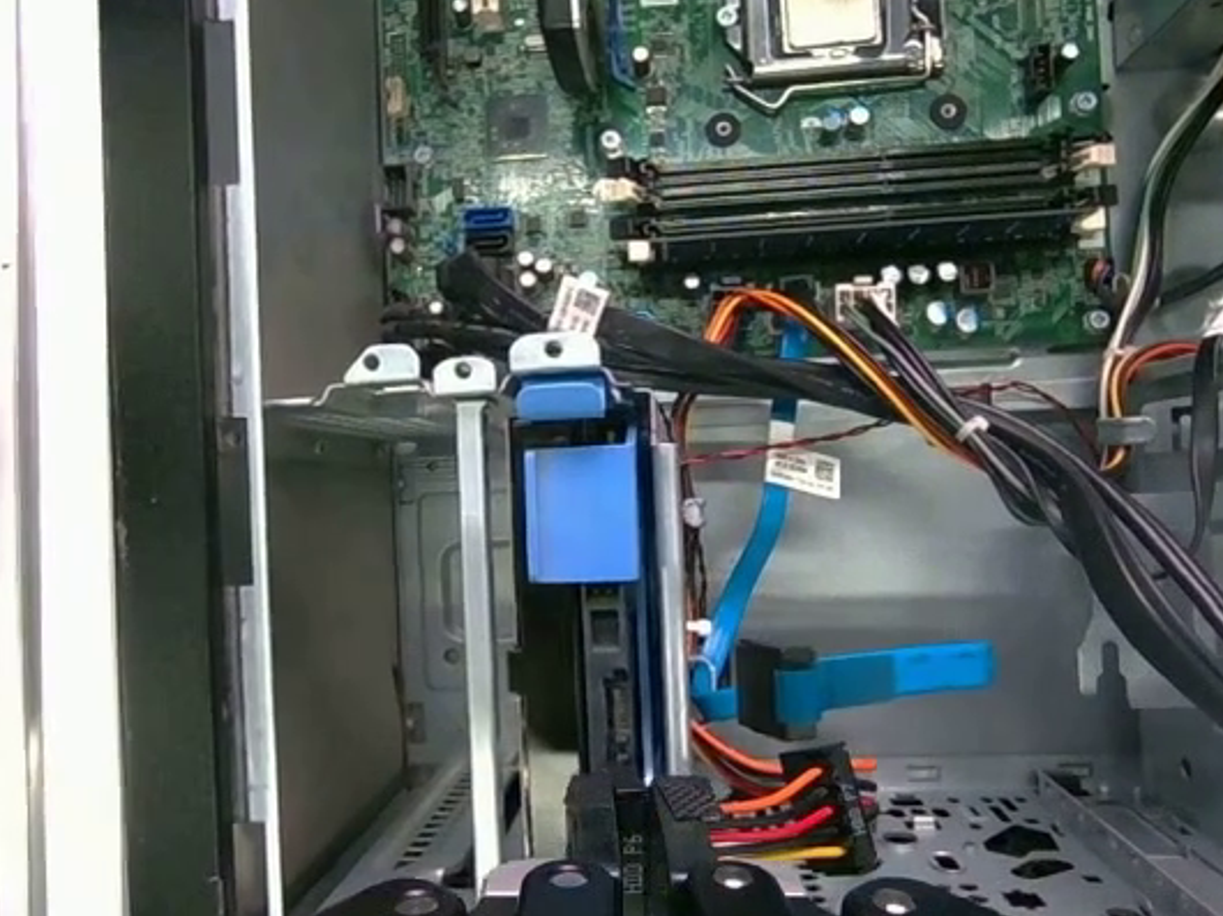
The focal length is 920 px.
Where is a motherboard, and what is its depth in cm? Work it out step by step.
Location: (677, 102)
Edge pixels: (384, 124), (1106, 124)
Size in pixels = 1106 − 384 = 722 px
True size ≈ 24.8 cm
Distance = focal length × true size ÷ size in pixels = 920 × 24.8 ÷ 722 = 31.6 cm
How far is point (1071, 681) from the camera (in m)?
0.318
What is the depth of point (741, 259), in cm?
31.0
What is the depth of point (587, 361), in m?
0.176
